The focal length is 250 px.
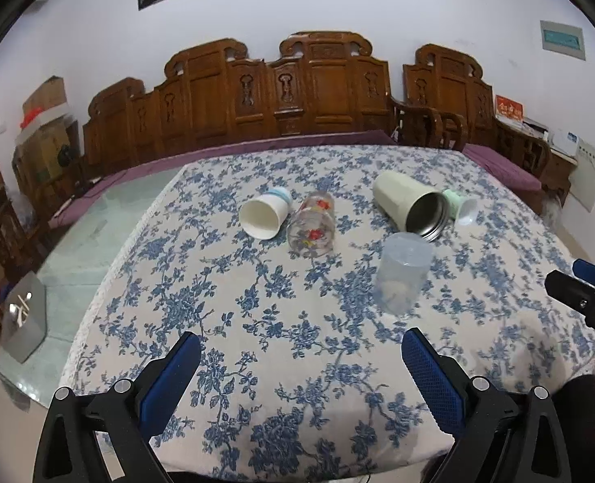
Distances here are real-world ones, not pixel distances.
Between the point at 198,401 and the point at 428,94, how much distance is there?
68.07 inches

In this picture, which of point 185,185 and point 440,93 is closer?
point 185,185

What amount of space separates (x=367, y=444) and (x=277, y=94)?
149.3 cm

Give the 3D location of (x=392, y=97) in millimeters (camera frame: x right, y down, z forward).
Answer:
(539, -842, 1200)

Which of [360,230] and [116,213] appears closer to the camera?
[360,230]

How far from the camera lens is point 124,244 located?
1.449 ft

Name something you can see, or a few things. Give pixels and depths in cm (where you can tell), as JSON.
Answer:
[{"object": "purple-cushioned carved wooden bench", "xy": [302, 90], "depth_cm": 123.4}, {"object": "translucent plastic cup", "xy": [402, 271], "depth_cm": 23.5}, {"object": "printed glass tumbler", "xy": [312, 226]}, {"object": "counter", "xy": [262, 391], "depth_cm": 21.3}]

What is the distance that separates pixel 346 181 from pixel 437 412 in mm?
534

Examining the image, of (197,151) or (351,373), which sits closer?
(351,373)

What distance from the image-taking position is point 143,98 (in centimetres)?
119.1

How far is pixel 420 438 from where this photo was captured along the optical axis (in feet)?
0.512

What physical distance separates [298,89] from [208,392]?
1444mm

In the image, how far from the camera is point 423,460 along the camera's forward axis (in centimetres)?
14.0

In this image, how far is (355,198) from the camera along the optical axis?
0.491m

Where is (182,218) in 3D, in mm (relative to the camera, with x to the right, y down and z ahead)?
(-242, -51, 487)

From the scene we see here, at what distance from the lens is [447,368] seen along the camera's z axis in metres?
0.069

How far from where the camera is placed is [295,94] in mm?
1242

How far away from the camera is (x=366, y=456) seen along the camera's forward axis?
152 millimetres
